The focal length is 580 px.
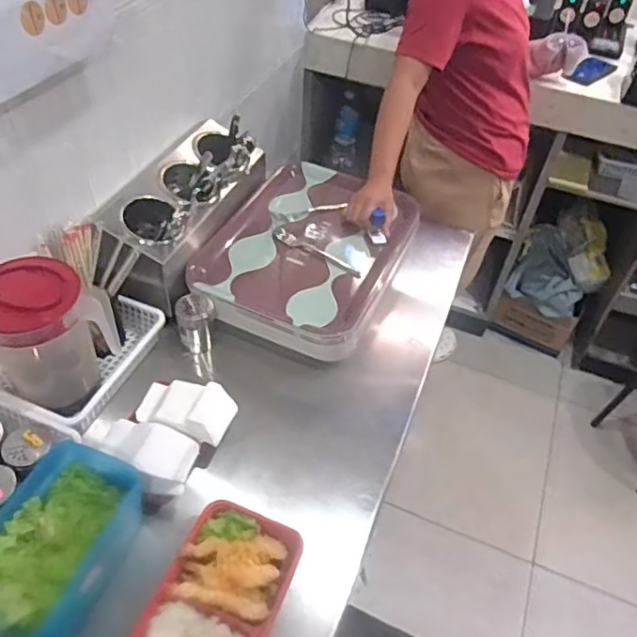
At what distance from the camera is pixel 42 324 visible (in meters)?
0.765

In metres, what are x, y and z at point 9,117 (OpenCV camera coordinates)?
(-0.400, -0.260, 0.748)

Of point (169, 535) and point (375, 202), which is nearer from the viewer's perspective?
point (169, 535)

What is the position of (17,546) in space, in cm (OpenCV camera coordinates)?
(-35.2, 26.6, 67.5)

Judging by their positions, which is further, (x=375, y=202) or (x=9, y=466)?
(x=375, y=202)

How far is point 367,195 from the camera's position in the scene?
1137 mm

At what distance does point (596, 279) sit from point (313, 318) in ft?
4.962

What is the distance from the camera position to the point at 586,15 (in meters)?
1.734

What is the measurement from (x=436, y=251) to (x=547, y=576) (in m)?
1.003

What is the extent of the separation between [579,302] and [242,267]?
59.33 inches

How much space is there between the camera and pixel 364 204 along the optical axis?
3.709ft

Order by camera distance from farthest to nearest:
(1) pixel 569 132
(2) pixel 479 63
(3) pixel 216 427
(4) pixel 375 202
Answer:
(1) pixel 569 132 → (2) pixel 479 63 → (4) pixel 375 202 → (3) pixel 216 427

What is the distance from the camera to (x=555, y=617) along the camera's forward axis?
5.131ft

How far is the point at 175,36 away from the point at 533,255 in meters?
1.461

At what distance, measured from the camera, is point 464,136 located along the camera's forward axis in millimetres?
1380

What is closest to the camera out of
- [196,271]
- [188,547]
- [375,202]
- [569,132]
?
[188,547]

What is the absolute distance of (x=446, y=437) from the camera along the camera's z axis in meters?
1.935

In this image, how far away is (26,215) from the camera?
838 mm

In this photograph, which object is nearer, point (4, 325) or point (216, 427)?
point (4, 325)

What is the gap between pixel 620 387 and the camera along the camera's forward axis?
80.31 inches

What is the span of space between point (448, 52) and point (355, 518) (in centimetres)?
100.2

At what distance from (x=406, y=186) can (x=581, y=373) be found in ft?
3.558

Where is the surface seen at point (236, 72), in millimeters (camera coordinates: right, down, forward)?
(-188, -562, 1321)
